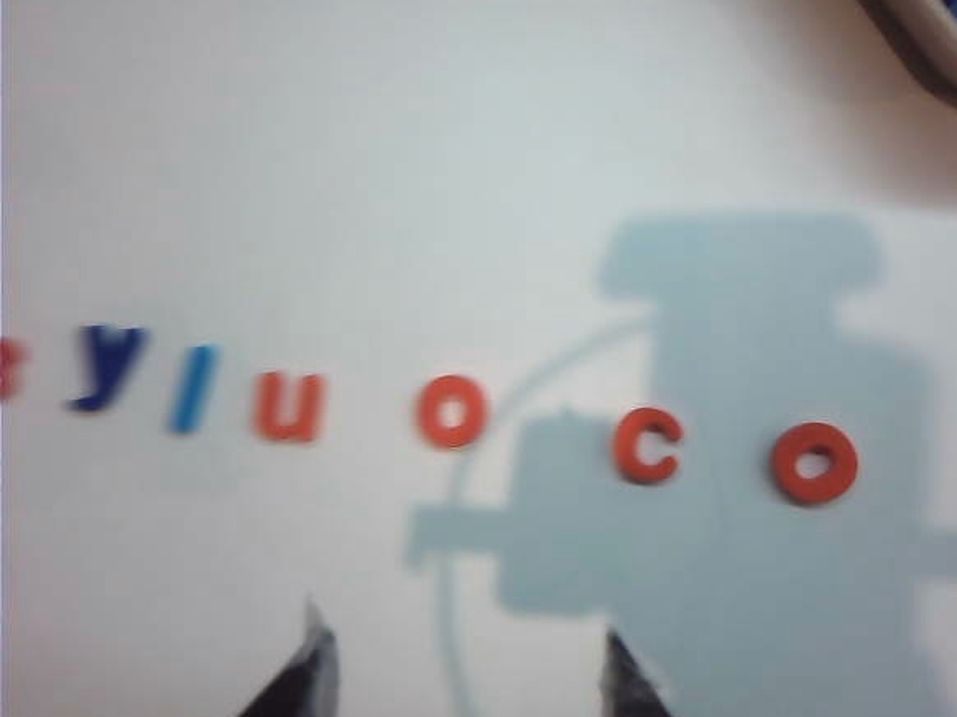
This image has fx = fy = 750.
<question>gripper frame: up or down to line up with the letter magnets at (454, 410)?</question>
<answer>down</answer>
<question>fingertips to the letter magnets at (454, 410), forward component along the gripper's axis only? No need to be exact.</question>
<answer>15 centimetres</answer>
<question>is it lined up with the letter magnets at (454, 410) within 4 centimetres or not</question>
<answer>no</answer>
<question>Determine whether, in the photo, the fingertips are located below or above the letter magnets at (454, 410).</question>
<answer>below</answer>
